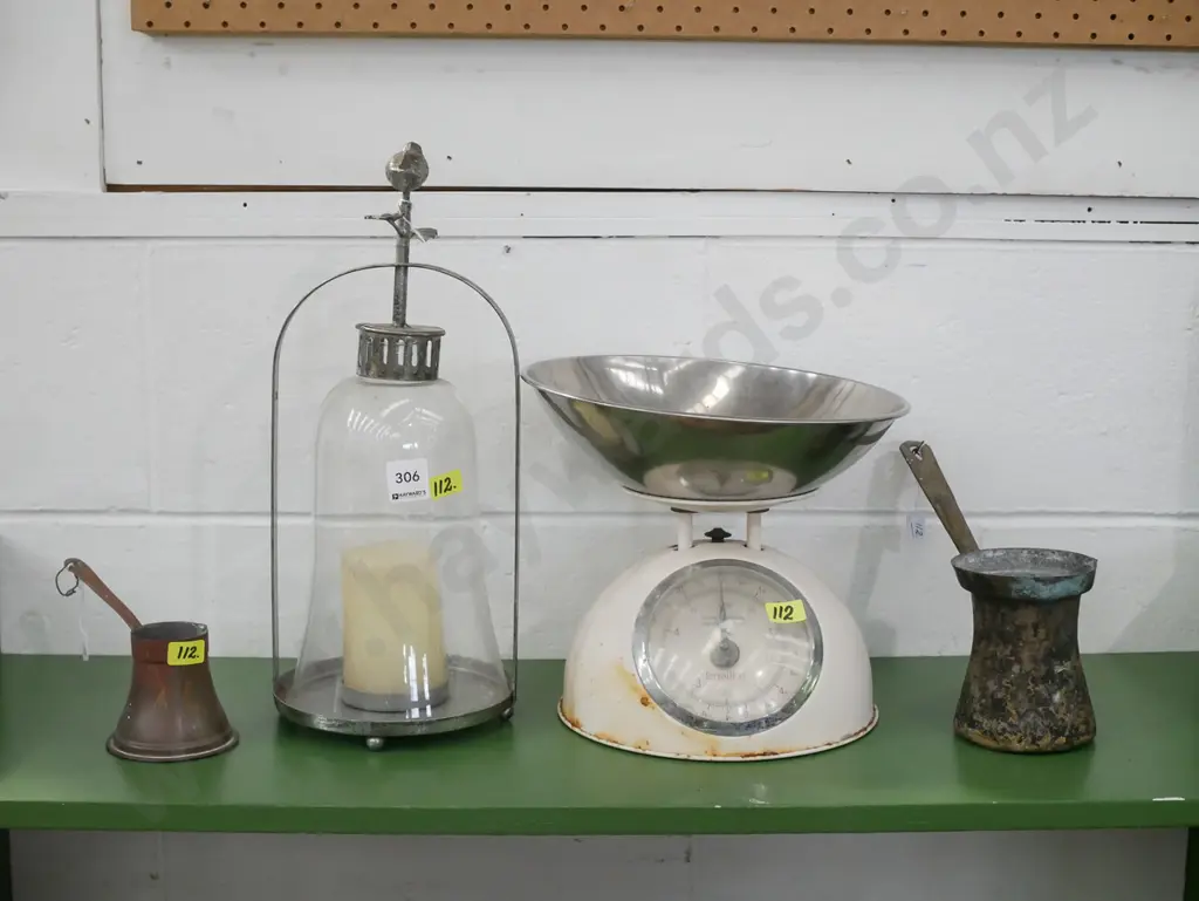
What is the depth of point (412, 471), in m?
1.096
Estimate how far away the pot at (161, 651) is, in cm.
108.2
